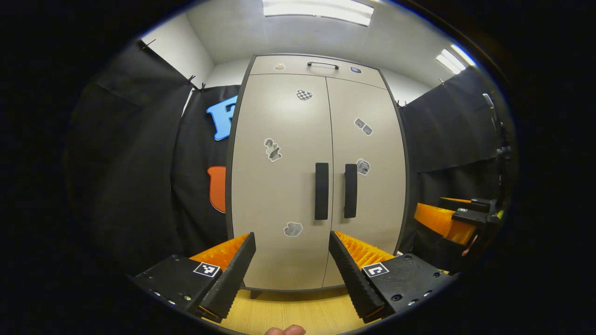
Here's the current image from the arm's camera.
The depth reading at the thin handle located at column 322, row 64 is 401 mm.
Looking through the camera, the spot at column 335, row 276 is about 329 mm away.
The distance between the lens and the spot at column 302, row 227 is 333 mm.
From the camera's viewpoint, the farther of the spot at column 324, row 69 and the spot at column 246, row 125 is the spot at column 324, row 69.
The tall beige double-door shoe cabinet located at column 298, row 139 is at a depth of 354 mm.
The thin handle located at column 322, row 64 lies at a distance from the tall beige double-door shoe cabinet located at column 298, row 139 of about 358 mm.
